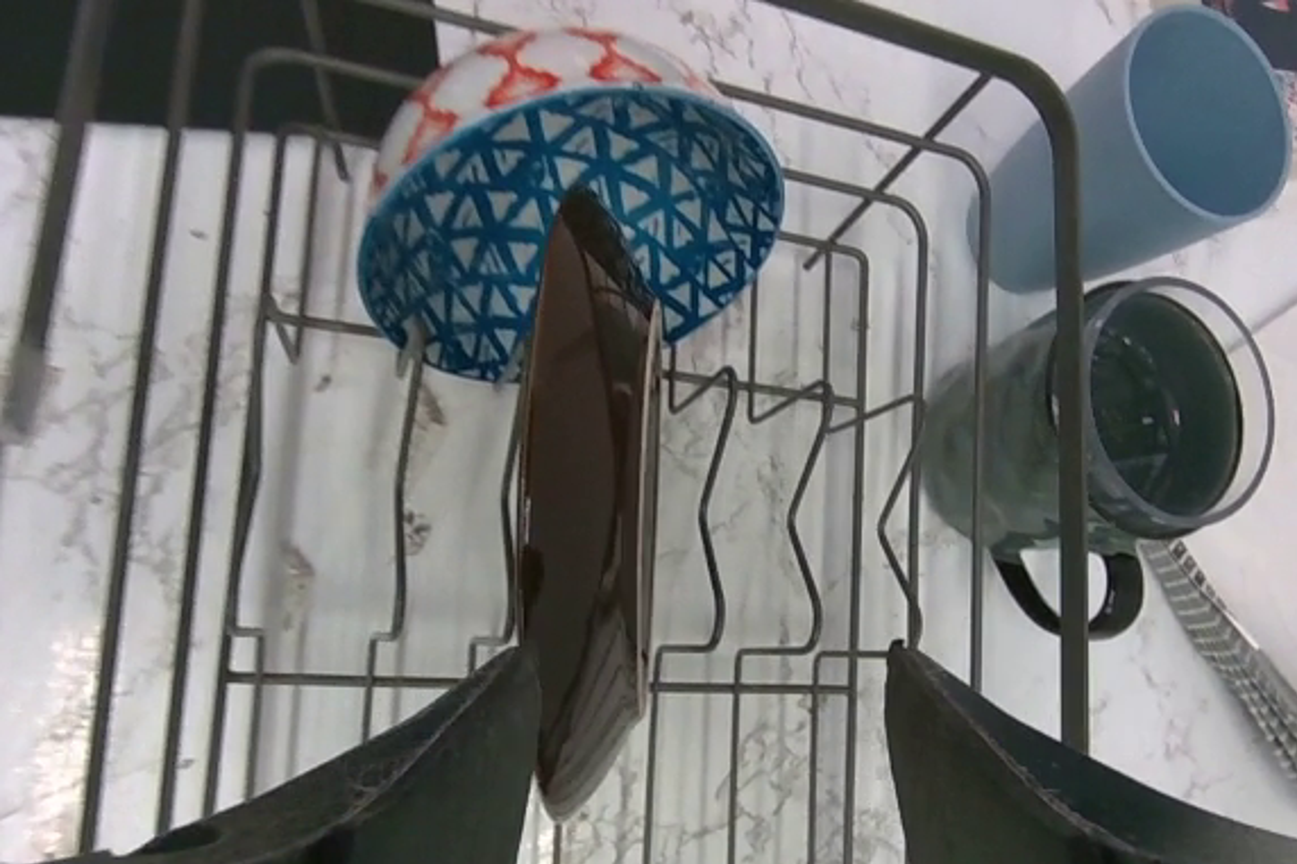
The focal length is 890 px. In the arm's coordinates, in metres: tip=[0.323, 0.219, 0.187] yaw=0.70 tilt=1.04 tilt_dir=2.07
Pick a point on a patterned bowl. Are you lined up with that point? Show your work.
Patterned bowl: at (450, 277)
Where the gripper would land if it went straight down: (649, 671)
Gap right in the image ≈ -0.042 m
Gap up in the image ≈ 0.112 m
Image right, in the arm's axes = (cos(yaw), sin(yaw)) = (cos(0.70), sin(0.70)) = (0.765, 0.644)
Image up, in the arm's axes = (-sin(yaw), cos(yaw)) = (-0.644, 0.765)
Move = gap right · image right + gap up · image up = -0.042 · (0.765, 0.644) + 0.112 · (-0.644, 0.765) = (-0.104, 0.059) m
Goal = tip + move = (0.323, 0.219) + (-0.104, 0.059) = (0.219, 0.278) m
Length of the move = √((-0.104)² + 0.059²) = 0.120 m
Lined up (within 0.02 m)? 0.120 ≥ 0.02, so no
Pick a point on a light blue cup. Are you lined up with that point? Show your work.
Light blue cup: at (1182, 119)
Where the gripper would land if it went straight down: (649, 671)
Gap right in the image ≈ 0.221 m
Gap up in the image ≈ 0.206 m
Image right, in the arm's axes = (cos(yaw), sin(yaw)) = (cos(0.70), sin(0.70)) = (0.765, 0.644)
Image up, in the arm's axes = (-sin(yaw), cos(yaw)) = (-0.644, 0.765)
Move = gap right · image right + gap up · image up = 0.221 · (0.765, 0.644) + 0.206 · (-0.644, 0.765) = (0.036, 0.300) m
Goal = tip + move = (0.323, 0.219) + (0.036, 0.300) = (0.359, 0.519) m
Length of the move = √(0.036² + 0.300²) = 0.302 m
Lined up (within 0.02 m)? 0.302 ≥ 0.02, so no
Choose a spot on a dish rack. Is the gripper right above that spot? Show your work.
Dish rack: at (778, 685)
Where the gripper would land if it went straight down: (649, 671)
Gap right in the image ≈ 0.086 m
Gap up in the image ≈ -0.005 m
Image right, in the arm's axes = (cos(yaw), sin(yaw)) = (cos(0.70), sin(0.70)) = (0.765, 0.644)
Image up, in the arm's axes = (-sin(yaw), cos(yaw)) = (-0.644, 0.765)
Move = gap right · image right + gap up · image up = 0.086 · (0.765, 0.644) + (-0.005) · (-0.644, 0.765) = (0.069, 0.052) m
Goal = tip + move = (0.323, 0.219) + (0.069, 0.052) = (0.392, 0.271) m
Length of the move = √(0.069² + 0.052²) = 0.086 m
Lined up (within 0.02 m)? 0.086 ≥ 0.02, so no
